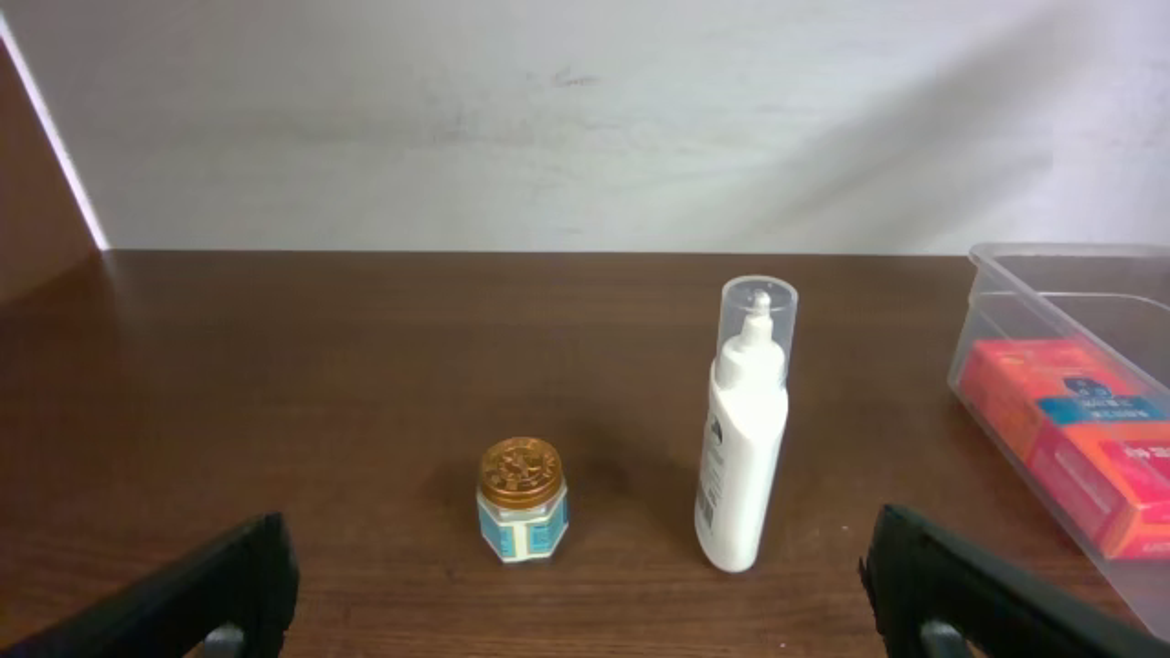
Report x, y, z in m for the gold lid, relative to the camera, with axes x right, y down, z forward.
-0.030, 0.068, 0.273
